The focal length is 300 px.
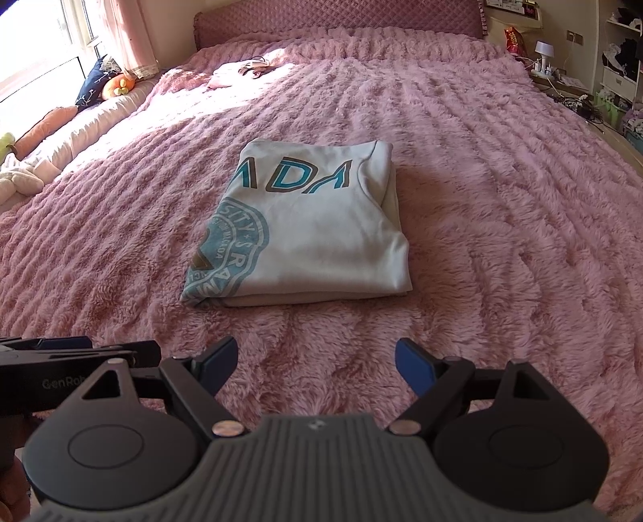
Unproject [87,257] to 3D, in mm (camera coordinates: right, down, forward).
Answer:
(-404, -23, 414)

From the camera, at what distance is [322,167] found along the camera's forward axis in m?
0.44

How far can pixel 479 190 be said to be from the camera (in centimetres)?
38.4

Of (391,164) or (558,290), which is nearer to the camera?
(558,290)

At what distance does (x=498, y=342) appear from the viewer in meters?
0.24

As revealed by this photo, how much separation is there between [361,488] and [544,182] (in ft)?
1.73

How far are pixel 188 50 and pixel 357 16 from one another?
1.22 m

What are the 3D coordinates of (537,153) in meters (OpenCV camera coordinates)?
(0.432, -0.230, 0.443)

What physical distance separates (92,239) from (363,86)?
33.70 inches

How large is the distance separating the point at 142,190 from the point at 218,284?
1.297 feet

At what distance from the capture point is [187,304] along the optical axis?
31.6 cm

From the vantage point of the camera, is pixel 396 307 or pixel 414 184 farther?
pixel 414 184

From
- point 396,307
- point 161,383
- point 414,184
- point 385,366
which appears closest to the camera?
point 161,383

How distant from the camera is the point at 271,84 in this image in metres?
1.01

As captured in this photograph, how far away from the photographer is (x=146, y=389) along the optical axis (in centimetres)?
7.8

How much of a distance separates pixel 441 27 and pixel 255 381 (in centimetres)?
211.6

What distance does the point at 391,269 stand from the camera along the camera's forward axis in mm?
281

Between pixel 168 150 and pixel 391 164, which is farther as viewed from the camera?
pixel 168 150

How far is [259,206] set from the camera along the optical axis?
0.39m

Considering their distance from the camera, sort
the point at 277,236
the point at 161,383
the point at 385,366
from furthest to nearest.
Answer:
the point at 277,236 > the point at 385,366 > the point at 161,383

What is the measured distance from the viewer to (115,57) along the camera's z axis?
110.1 centimetres

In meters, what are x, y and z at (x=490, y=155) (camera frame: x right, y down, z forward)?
(0.305, -0.203, 0.443)

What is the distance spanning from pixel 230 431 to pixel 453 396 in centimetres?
5.6
